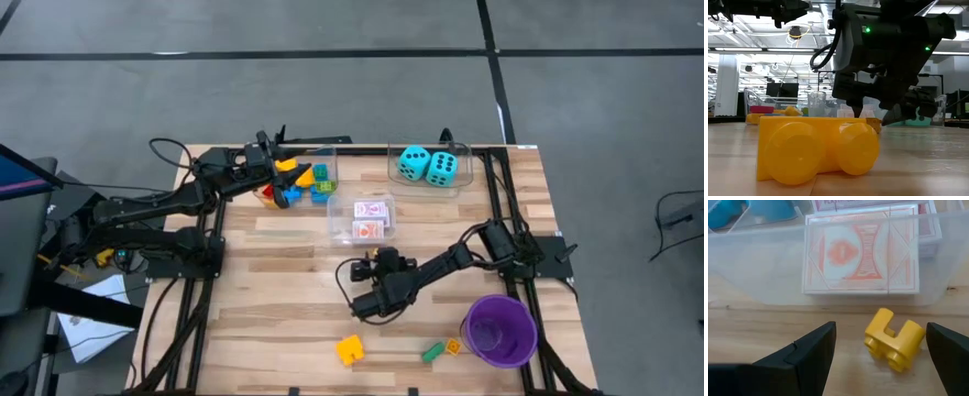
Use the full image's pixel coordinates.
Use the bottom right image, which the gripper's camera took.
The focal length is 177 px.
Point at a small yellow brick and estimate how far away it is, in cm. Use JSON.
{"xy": [893, 338], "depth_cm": 9.8}
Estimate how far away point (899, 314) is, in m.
0.139
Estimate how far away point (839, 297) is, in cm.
15.0
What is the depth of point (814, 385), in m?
0.074
